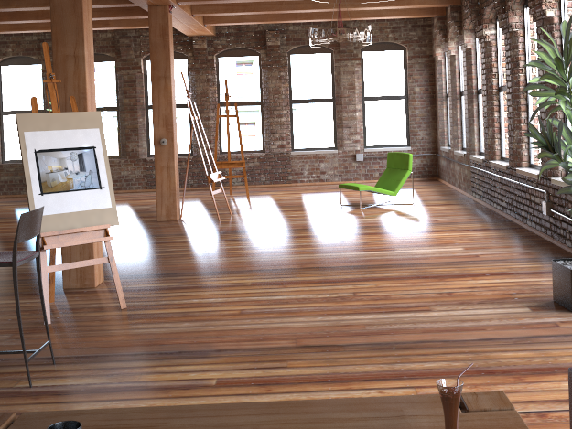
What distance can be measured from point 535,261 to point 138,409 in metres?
5.65

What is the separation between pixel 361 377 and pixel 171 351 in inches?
52.6

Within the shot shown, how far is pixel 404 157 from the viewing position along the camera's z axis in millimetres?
12383

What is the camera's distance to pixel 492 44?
11182 millimetres

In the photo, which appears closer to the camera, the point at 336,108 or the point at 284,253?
the point at 284,253

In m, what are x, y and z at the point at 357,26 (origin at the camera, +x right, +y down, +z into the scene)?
(0.86, -2.28, 9.64)

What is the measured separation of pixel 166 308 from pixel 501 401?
4184mm

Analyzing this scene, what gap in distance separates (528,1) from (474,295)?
401cm

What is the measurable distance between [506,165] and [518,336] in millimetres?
5590

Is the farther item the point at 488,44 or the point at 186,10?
the point at 186,10

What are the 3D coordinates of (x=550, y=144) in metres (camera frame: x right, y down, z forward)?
(1.92, -0.50, 5.78)

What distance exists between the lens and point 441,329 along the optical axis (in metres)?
5.50

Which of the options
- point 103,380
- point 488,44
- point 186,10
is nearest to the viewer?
point 103,380

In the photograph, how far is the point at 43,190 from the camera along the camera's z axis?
20.7 ft

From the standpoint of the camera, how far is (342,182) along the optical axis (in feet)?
54.0

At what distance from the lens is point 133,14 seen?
1284 centimetres

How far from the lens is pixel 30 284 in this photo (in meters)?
7.68

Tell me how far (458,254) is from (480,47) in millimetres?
5490

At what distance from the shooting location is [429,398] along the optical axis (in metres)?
2.69

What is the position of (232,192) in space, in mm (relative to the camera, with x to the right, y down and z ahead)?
(-992, -412, 15040)

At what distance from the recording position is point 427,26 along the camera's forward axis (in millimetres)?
15965

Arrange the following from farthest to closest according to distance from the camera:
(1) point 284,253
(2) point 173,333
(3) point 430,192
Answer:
(3) point 430,192
(1) point 284,253
(2) point 173,333

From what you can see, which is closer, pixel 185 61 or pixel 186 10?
pixel 186 10
